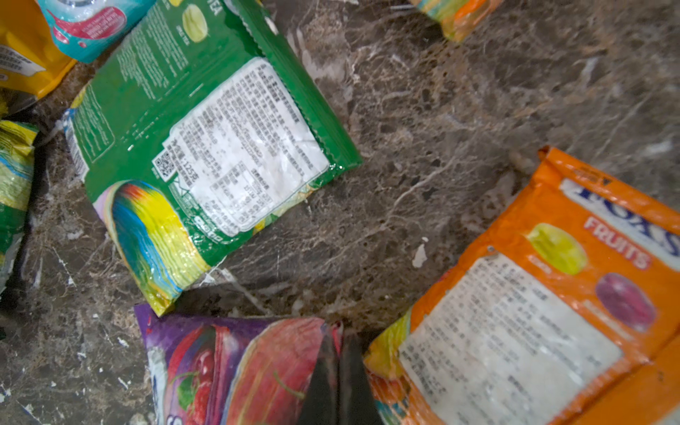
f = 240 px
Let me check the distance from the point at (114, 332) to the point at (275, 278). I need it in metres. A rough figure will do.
0.13 m
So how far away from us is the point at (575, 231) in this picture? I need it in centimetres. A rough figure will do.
8 cm
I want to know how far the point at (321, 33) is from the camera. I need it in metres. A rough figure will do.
0.13 m
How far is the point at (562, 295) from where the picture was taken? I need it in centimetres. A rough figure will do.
8 cm
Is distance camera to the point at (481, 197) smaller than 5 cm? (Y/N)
N
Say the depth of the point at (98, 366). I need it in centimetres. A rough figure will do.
17 cm
